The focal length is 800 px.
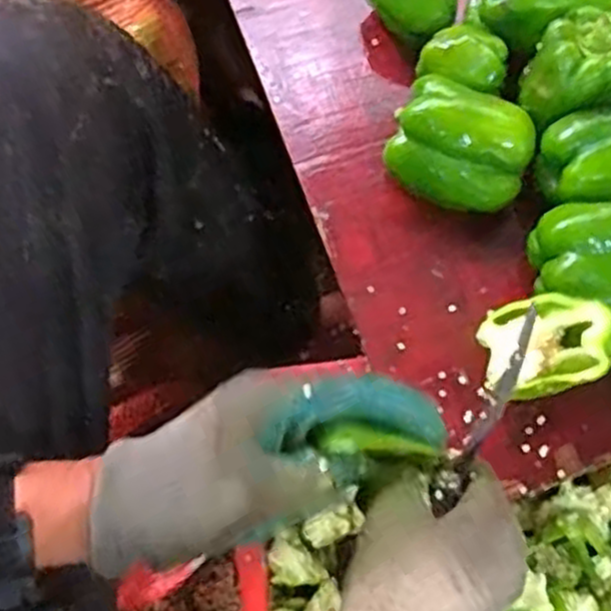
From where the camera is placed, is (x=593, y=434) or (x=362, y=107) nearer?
(x=593, y=434)

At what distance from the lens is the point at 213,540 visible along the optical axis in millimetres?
386

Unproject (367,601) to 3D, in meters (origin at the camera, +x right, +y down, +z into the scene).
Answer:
(0.031, 0.145, 0.391)

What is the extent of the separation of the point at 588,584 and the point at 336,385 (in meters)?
0.272

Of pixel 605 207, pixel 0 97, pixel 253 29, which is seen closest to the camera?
pixel 0 97

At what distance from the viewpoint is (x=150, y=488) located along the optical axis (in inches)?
15.20

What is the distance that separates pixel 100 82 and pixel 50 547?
251mm

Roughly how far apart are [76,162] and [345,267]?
18.9 centimetres

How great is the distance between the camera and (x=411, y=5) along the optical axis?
58.0cm

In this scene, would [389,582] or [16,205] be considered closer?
[389,582]

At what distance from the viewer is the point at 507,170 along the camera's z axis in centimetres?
52.7

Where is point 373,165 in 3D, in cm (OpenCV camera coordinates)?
(4.9, -10.1, 57.7)

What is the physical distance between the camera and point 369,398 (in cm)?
40.8

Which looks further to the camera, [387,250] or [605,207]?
[387,250]

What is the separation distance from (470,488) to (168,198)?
26.8cm

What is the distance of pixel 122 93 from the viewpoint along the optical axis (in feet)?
1.555

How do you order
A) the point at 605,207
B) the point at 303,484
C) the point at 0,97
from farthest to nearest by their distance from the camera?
the point at 605,207 > the point at 0,97 > the point at 303,484

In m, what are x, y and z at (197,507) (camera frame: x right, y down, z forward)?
(-0.050, 0.096, 0.386)

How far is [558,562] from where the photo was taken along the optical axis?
21.34 inches

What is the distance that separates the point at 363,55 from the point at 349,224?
14.4 centimetres

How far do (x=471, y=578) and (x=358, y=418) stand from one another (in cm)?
9.7

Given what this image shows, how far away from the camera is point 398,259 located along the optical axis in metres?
0.554

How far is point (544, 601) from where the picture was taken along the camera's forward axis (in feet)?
1.611
